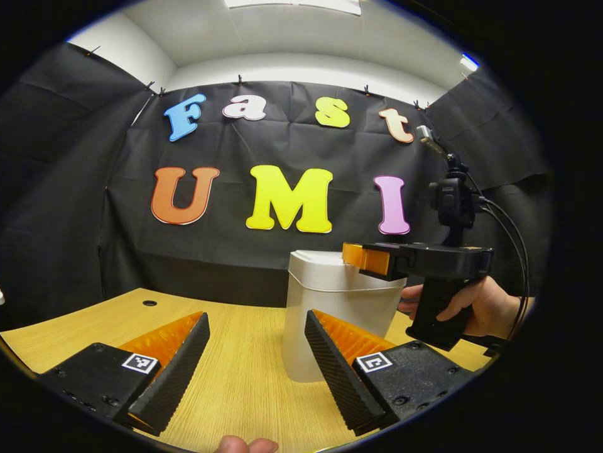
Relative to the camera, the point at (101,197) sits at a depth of 52.8cm.
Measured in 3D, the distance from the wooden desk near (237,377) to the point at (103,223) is 84.8cm.
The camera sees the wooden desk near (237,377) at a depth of 26.0cm.
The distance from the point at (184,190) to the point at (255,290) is 54.0cm.
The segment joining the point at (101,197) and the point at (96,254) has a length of 29.0cm.
